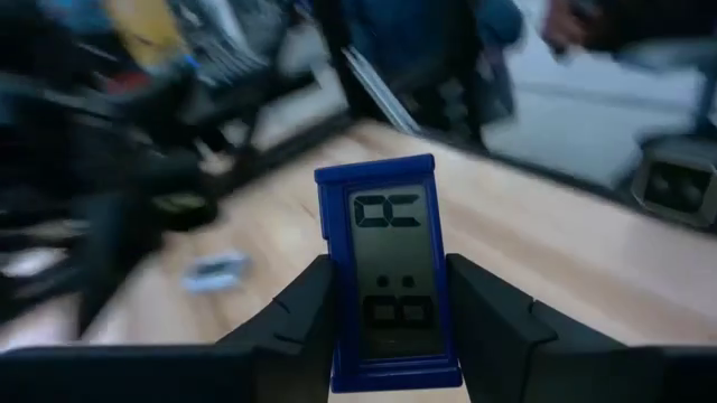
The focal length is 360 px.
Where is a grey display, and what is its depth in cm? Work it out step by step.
Pixel: (389, 211)
Opposite edges: (388, 188), (402, 356)
Size in pixels = √((402 - 388)² + (356 - 188)²) = 169 px
Real size ≈ 4.2 cm
Depth = focal length · real size / size in pixels = 360 · 4.2 / 169 = 8.9 cm
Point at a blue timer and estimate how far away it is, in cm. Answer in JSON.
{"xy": [394, 354], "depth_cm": 9.0}
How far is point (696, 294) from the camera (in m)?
0.213
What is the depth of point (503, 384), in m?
0.069
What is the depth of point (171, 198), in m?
0.232
